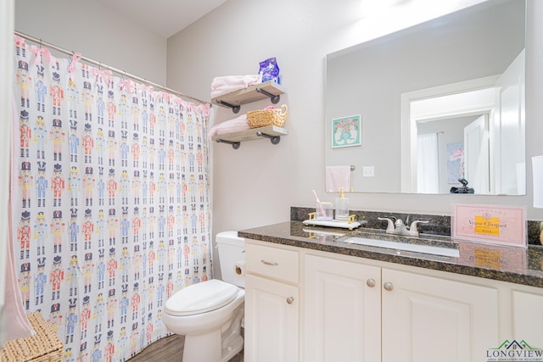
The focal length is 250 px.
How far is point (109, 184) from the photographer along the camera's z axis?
164 centimetres

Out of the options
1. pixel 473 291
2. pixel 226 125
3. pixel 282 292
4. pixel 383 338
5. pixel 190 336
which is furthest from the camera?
pixel 226 125

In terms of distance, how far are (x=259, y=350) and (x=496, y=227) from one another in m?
1.24

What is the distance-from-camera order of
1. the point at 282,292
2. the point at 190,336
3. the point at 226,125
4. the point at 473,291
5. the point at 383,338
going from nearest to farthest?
the point at 473,291, the point at 383,338, the point at 282,292, the point at 190,336, the point at 226,125

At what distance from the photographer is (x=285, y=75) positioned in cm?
189

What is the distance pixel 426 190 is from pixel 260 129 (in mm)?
1077

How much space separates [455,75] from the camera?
4.29 feet

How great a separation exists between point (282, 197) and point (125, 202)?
3.56ft

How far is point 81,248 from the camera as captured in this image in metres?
1.51

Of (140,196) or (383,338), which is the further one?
(140,196)

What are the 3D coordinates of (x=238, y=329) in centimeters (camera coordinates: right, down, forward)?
(-24, 108, 184)

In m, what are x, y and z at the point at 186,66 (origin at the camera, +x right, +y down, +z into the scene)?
(-0.88, -1.18, 2.62)

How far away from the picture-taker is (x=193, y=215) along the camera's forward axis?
2.14m

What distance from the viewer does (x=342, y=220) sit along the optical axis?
1.51 metres

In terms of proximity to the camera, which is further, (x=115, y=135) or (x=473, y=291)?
(x=115, y=135)

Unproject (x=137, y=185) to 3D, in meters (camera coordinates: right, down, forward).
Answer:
(-0.93, 0.03, 1.78)

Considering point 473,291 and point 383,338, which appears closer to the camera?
point 473,291

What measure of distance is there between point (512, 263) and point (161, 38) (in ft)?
10.9

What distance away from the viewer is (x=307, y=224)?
62.2 inches

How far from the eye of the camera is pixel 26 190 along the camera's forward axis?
51.8 inches

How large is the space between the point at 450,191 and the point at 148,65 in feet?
9.38

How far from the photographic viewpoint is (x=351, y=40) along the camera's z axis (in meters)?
1.62

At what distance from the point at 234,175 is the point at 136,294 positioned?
44.4 inches
